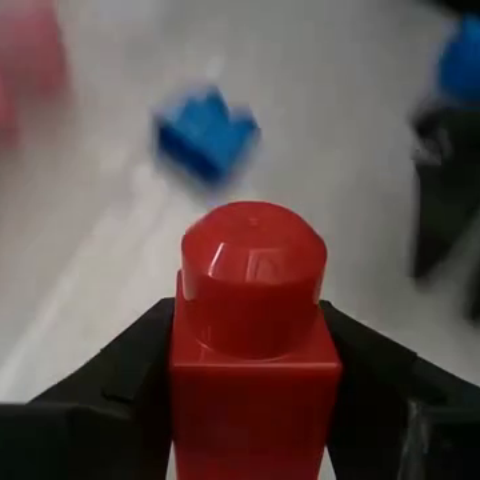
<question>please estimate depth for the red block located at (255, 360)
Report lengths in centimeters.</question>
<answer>7.7 cm.</answer>
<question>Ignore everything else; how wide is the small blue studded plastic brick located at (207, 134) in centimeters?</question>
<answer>5.9 cm.</answer>
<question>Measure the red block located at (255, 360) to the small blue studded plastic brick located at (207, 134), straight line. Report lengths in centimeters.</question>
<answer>23.7 cm.</answer>
